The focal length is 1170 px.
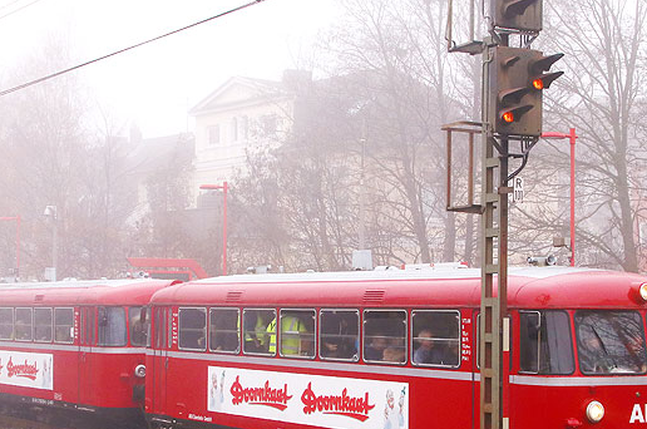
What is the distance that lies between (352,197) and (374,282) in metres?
24.3

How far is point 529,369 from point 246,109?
5653cm

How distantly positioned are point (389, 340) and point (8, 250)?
39.5 meters

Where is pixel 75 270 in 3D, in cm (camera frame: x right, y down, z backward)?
(-1003, 227, -4753)

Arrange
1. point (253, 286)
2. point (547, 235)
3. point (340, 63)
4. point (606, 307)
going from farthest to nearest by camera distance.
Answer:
point (340, 63) → point (547, 235) → point (253, 286) → point (606, 307)

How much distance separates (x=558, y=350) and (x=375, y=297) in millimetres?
2741

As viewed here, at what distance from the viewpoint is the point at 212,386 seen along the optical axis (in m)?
16.9

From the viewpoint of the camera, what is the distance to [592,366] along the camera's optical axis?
1173 cm

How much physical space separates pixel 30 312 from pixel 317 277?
9.77 metres

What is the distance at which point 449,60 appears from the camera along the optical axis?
35.6 meters

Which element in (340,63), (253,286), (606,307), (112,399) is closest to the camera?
(606,307)

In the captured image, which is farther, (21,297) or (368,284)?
(21,297)

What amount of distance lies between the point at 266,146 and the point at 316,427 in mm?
28796

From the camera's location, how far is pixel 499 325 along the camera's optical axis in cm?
1119

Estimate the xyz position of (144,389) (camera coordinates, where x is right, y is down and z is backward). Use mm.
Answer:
(-3034, 2973, -19845)

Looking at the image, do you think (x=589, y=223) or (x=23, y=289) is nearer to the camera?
(x=23, y=289)

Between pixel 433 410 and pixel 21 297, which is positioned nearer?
pixel 433 410

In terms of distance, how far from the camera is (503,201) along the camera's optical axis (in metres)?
11.4

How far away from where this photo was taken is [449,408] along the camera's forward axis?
41.2 feet

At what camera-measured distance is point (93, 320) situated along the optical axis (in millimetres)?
20959

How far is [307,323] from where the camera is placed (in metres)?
14.9

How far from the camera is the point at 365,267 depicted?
16.5 meters

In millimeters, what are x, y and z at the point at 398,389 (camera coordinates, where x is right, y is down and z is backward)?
(853, 1999, -13277)
